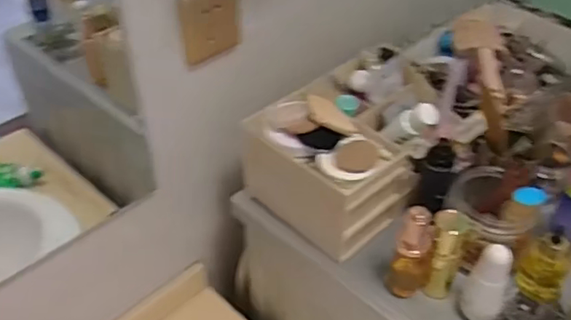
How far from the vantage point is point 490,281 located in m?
0.607

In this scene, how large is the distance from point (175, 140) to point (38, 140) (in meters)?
0.622

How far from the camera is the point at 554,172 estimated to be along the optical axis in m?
0.806

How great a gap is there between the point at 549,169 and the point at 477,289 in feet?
0.938

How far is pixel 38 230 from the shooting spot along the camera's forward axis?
3.491ft

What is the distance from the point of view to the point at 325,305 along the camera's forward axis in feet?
2.475

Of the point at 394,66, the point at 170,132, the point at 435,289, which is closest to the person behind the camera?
the point at 435,289

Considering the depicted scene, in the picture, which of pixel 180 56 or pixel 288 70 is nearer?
pixel 180 56

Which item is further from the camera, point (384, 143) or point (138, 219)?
point (138, 219)

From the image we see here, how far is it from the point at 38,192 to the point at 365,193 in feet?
2.210

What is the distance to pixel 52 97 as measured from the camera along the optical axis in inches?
45.60

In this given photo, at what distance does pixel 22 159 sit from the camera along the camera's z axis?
4.041ft

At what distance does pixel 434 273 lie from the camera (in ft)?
2.178

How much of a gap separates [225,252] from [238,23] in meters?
0.381

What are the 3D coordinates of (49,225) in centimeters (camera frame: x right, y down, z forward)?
(-42.7, 12.0, 106.5)

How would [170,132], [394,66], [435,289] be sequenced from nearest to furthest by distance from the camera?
1. [435,289]
2. [170,132]
3. [394,66]

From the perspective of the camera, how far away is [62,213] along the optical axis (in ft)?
3.485

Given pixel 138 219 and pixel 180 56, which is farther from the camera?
pixel 138 219

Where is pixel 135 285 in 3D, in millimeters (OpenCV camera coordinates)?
(-218, 183, 852)

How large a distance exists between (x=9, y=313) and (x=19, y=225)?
13.88 inches

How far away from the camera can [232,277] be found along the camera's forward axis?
981 millimetres

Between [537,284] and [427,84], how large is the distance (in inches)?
12.95

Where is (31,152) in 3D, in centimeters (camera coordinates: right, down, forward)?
(-53.7, -1.6, 124.4)
